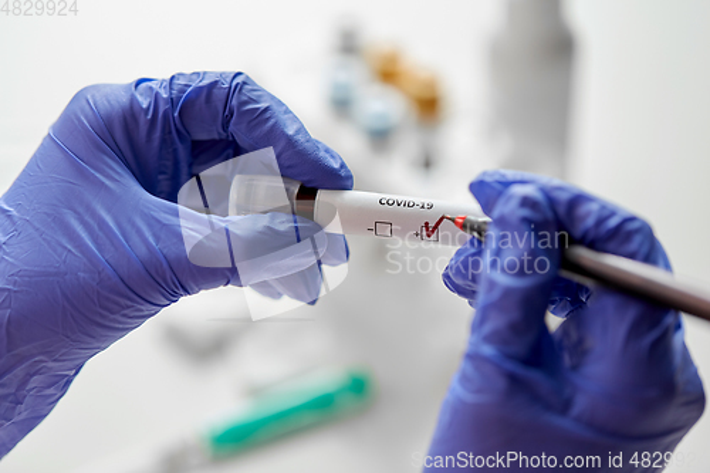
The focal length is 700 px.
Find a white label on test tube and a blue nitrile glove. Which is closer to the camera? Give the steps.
White label on test tube: at (392, 216), depth ≈ 26.1 cm
Blue nitrile glove: at (572, 364), depth ≈ 21.8 cm
Comparison: 21.8 < 26.1
Answer: blue nitrile glove
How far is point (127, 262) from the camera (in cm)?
25.7
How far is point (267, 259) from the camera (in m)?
0.27
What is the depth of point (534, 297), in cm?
20.5
